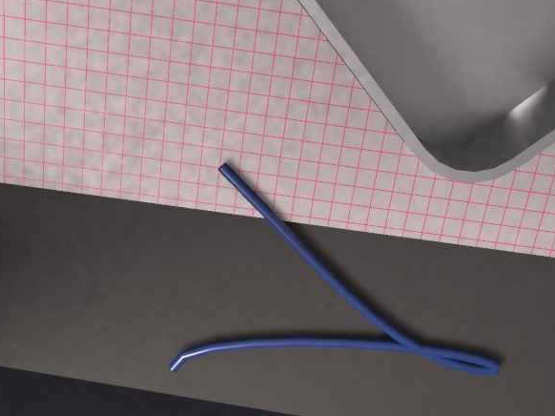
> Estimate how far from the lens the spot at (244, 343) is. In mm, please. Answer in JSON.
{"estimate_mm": 329}
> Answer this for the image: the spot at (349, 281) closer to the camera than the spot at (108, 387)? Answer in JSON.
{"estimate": true}
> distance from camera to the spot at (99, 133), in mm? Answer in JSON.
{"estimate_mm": 297}
